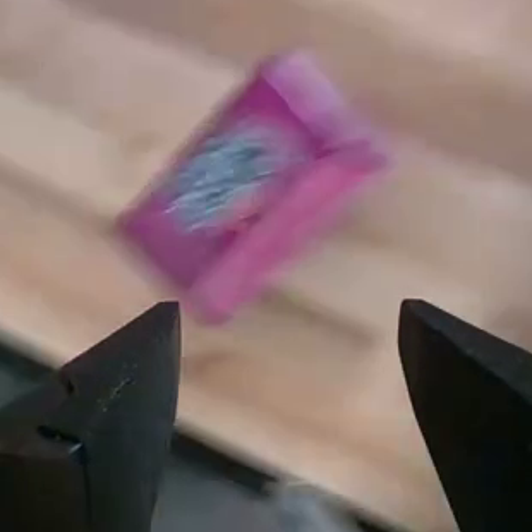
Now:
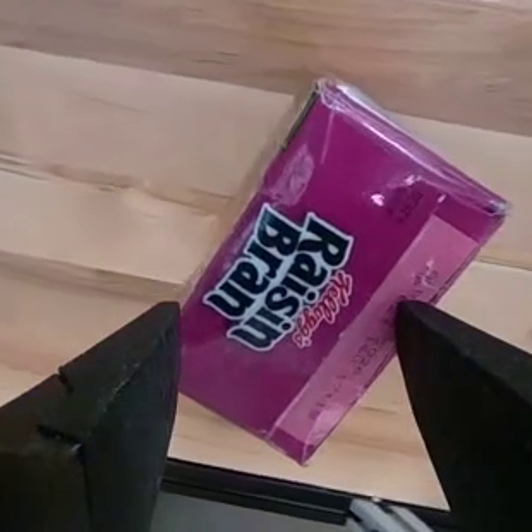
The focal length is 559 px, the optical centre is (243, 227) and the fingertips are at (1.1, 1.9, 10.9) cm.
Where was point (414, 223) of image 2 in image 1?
[311, 163]
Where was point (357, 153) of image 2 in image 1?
[283, 107]
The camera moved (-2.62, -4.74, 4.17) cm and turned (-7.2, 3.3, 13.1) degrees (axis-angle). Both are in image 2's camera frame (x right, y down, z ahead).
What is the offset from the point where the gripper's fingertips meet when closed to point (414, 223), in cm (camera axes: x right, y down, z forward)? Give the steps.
In image 1: (311, 163)
Lens distortion: small
Corrected for the turn = (311, 163) rotated by (7.2, -3.3, -13.1) degrees = (255, 81)
Disparity in x = 255 - 414 = -159 px
Pixels from centre = 255 - 243 = 12 px
Depth = (focal length * move right - pixels from centre * move ahead) / disparity = (559 * (-2.62) - 12 * 4.17) / (-159) = (-1464.58 - 50.04) / (-159) = -1514.62 / (-159) = 9.5 cm
Right of the camera = (x - centre x) * depth / focal length = (414 - 243) * 9.5 / 559 = 2.9 cm
Down from the camera = (y - centre y) * depth / focal length = (223 - 227) * 9.5 / 559 = -0.1 cm
Offset = (right, down, depth) - fingertips = (2.9, -0.1, 9.5) - (1.1, 1.9, 10.9) = (1.8, -2.0, -1.4) cm
Would the fingertips close on that exact spot? no
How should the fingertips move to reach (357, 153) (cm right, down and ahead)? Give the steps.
In image 1: (283, 107)
Lens distortion: small
Corrected for the turn = (283, 107) rotated by (7.2, -3.3, -13.1) degrees = (214, 29)
Disparity in x = 214 - 357 = -143 px
Pixels from centre = 214 - 243 = -29 px
Depth = (focal length * move right - pixels from centre * move ahead) / disparity = (559 * (-2.62) - (-29) * 4.17) / (-143) = (-1464.58 - (-120.93)) / (-143) = -1343.65 / (-143) = 9.4 cm
Right of the camera = (x - centre x) * depth / focal length = (357 - 243) * 9.4 / 559 = 1.9 cm
Down from the camera = (y - centre y) * depth / focal length = (153 - 227) * 9.4 / 559 = -1.2 cm
Offset = (right, down, depth) - fingertips = (1.9, -1.2, 9.4) - (1.1, 1.9, 10.9) = (0.8, -3.1, -1.5) cm
Would the fingertips close on that exact spot? no
